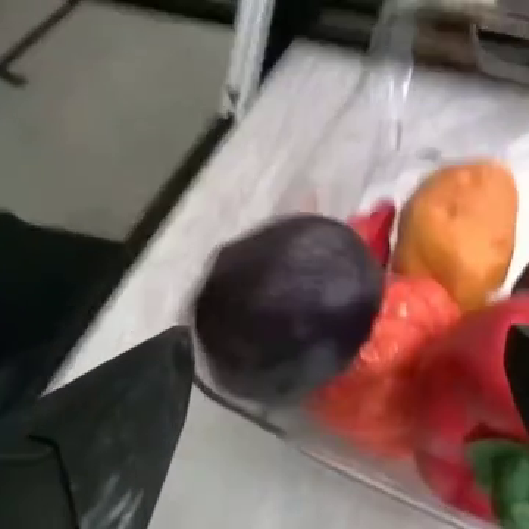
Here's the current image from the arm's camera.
Q1. How far are you from the red pepper at <484, 470>? Measure from the fingertips. Reply in plain English.
A1. That's about 2.3 inches.

